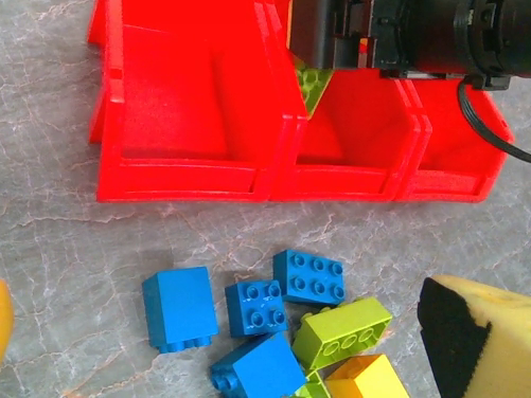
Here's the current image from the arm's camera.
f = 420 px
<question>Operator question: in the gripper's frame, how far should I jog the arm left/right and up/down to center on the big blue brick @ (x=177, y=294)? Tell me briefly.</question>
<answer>Go 2.0 cm to the left and 10.9 cm down.</answer>
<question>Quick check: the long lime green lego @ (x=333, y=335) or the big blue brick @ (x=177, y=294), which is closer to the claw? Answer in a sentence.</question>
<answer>Of the long lime green lego @ (x=333, y=335) and the big blue brick @ (x=177, y=294), the fingers are closer to the big blue brick.</answer>
